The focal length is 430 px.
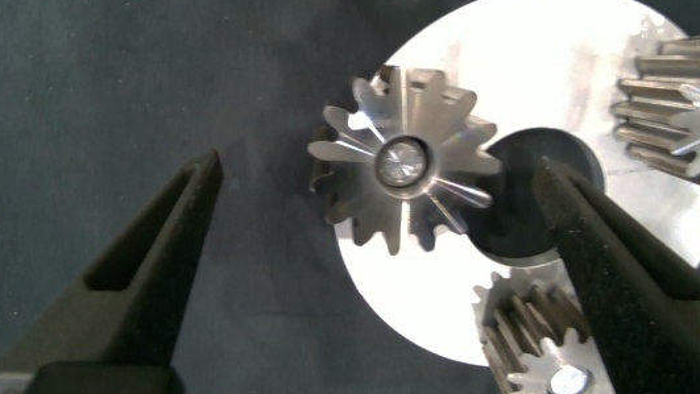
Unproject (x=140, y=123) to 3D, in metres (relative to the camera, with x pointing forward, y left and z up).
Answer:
(0.146, 0.073, 0.026)

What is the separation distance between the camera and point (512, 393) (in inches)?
5.70

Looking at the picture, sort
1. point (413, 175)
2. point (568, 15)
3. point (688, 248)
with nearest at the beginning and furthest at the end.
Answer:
point (413, 175), point (568, 15), point (688, 248)

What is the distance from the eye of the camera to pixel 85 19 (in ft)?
0.44

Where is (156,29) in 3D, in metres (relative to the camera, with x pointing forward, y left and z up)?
(0.137, 0.064, 0.055)

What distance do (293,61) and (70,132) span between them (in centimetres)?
8.2

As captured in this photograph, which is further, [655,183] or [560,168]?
[655,183]

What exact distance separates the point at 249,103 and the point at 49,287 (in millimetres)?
108

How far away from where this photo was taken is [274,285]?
0.550 ft

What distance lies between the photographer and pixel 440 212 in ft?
0.37

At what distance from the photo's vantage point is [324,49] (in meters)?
0.14

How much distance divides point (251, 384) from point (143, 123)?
0.12 meters

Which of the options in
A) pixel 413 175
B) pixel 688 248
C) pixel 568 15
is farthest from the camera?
pixel 688 248

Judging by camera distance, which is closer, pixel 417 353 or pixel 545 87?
pixel 545 87

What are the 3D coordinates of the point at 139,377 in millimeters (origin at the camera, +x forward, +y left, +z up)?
(62, 30, -26)

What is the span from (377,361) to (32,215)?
0.475ft

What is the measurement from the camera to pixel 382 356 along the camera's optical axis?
17.9cm

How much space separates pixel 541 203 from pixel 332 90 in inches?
2.94

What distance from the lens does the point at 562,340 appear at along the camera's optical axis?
0.14 m

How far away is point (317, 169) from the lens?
120mm

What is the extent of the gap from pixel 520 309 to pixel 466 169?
0.243ft

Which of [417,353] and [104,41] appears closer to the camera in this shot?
[104,41]

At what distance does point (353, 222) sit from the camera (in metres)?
0.12
